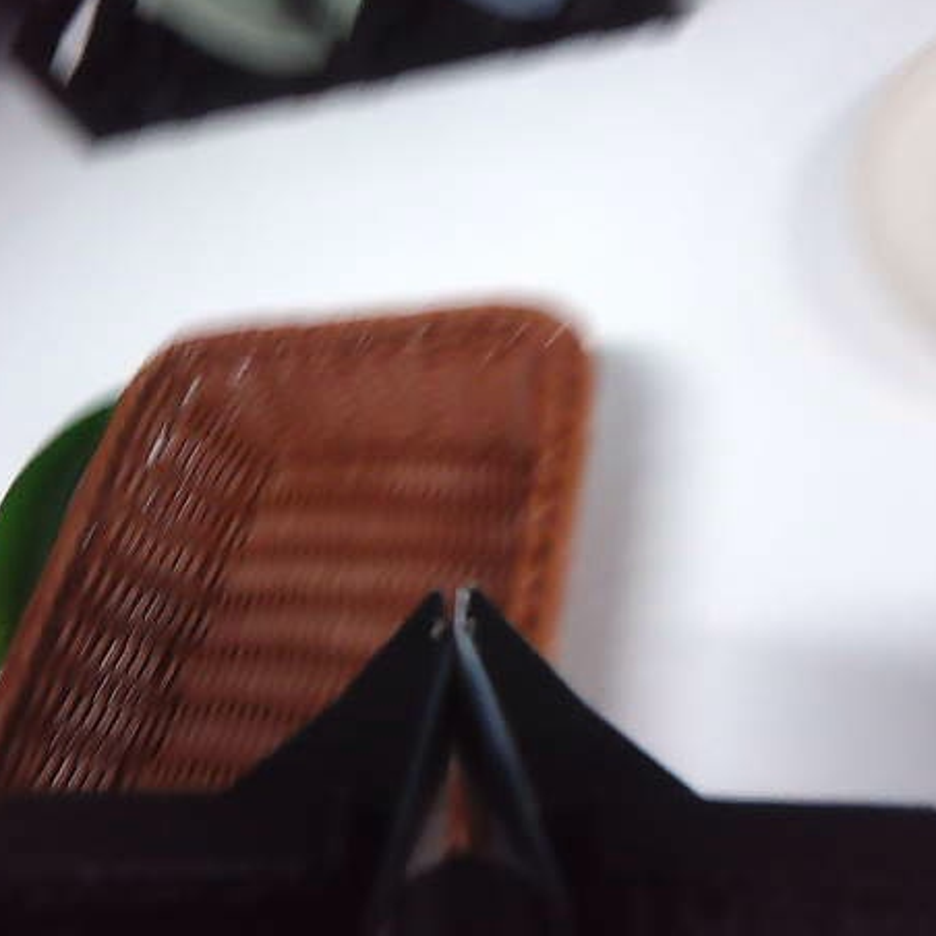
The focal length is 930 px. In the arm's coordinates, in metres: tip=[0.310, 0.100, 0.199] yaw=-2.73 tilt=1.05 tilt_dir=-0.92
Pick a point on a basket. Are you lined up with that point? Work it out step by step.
Basket: at (338, 504)
Where the gripper would land if it went straight down: (683, 876)
Gap right in the image ≈ -0.115 m
Gap up in the image ≈ 0.141 m
Image right, in the arm's axes = (cos(yaw), sin(yaw)) = (cos(-2.73), sin(-2.73)) = (-0.916, -0.400)
Image up, in the arm's axes = (-sin(yaw), cos(yaw)) = (0.400, -0.916)
Move = gap right × image right + gap up × image up = -0.115 × (-0.916, -0.400) + 0.141 × (0.400, -0.916) = (0.162, -0.083) m
New position = tip + move = (0.310, 0.100) + (0.162, -0.083) = (0.472, 0.017) m
Distance to move = √(0.162² + (-0.083)²) = 0.182 m
Lined up (within 0.02 m)? 0.182 ≥ 0.02, so no
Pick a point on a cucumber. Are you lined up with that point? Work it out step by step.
Cucumber: at (27, 543)
Where the gripper would land if it went straight down: (683, 876)
Gap right in the image ≈ -0.234 m
Gap up in the image ≈ 0.127 m
Image right, in the arm's axes = (cos(yaw), sin(yaw)) = (cos(-2.73), sin(-2.73)) = (-0.916, -0.400)
Image up, in the arm's axes = (-sin(yaw), cos(yaw)) = (0.400, -0.916)
Move = gap right × image right + gap up × image up = -0.234 × (-0.916, -0.400) + 0.127 × (0.400, -0.916) = (0.265, -0.023) m
New position = tip + move = (0.310, 0.100) + (0.265, -0.023) = (0.575, 0.077) m
Distance to move = √(0.265² + (-0.023)²) = 0.266 m
Lined up (within 0.02 m)? 0.266 ≥ 0.02, so no
